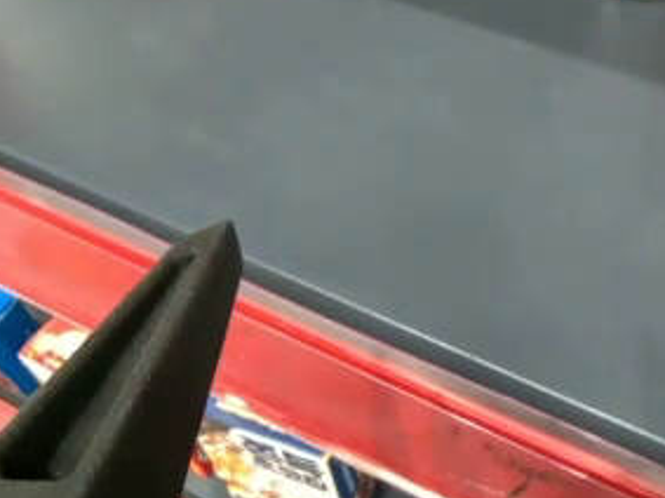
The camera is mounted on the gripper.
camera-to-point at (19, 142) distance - 12.3 inches
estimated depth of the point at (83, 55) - 13.3 inches
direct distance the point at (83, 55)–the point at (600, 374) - 9.5 inches
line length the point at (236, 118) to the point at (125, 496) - 9.3 inches
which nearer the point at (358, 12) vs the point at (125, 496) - the point at (125, 496)
